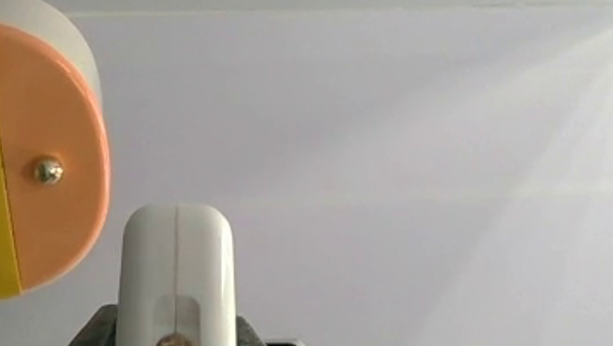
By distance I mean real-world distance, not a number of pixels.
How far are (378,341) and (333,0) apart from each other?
1.356 feet

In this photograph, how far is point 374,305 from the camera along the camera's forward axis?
2.824 ft

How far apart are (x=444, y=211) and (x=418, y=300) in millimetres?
111

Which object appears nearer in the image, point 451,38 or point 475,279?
point 475,279

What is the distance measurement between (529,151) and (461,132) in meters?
0.08

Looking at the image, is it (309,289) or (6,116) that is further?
(309,289)

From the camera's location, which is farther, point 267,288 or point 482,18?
point 482,18

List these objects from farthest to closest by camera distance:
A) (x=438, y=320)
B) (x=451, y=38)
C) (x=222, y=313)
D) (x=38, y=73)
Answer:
(x=451, y=38), (x=438, y=320), (x=38, y=73), (x=222, y=313)

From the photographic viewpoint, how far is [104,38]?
900mm

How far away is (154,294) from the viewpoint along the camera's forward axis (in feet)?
0.35

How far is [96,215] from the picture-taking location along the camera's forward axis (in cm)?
57.3

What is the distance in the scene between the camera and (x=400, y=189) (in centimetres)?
90.9

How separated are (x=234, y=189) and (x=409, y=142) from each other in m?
0.22

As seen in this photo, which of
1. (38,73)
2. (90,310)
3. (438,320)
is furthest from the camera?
(438,320)

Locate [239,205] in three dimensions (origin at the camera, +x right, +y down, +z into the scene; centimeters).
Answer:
(-7.9, 3.8, 87.0)

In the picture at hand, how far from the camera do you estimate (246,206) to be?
87.1 cm

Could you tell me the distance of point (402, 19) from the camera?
3.208 ft

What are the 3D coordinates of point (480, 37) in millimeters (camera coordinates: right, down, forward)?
(210, -166, 991)

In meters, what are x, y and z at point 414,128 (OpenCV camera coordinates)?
(0.125, -0.051, 0.936)

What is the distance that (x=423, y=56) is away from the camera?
96.9cm

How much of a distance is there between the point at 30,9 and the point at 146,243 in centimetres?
54.7

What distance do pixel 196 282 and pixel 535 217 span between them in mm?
866

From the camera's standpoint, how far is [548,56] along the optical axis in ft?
3.28
